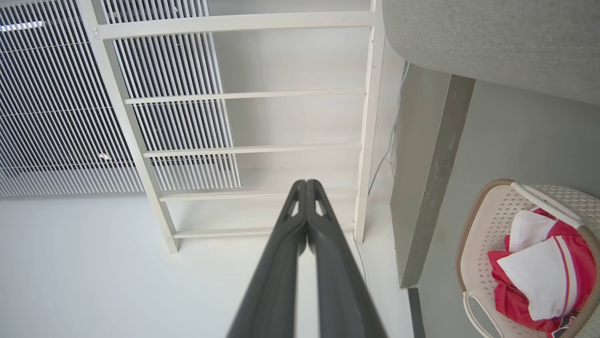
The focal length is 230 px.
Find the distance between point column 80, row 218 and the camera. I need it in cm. 114.7cm
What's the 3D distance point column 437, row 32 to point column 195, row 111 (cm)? 80.7cm
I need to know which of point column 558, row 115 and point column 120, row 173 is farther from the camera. point column 120, row 173
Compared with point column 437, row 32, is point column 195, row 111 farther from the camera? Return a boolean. true
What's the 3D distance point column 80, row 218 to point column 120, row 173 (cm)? 33.1cm
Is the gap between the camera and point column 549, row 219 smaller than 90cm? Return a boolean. true
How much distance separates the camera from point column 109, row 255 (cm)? 108.2cm
